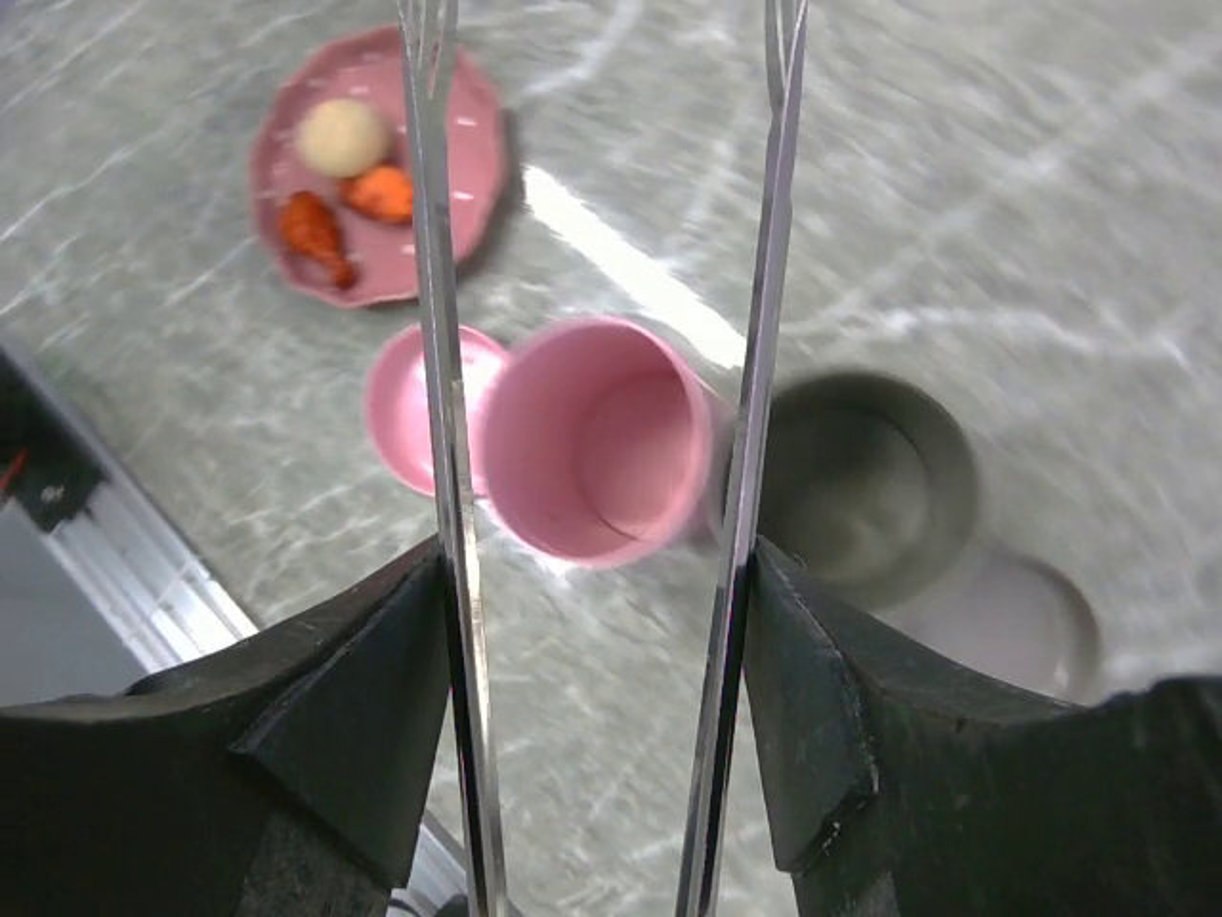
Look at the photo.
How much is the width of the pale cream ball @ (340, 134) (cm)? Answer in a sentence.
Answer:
It measures about 5.9 cm.
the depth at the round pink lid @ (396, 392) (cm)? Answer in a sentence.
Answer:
That's 49.6 cm.
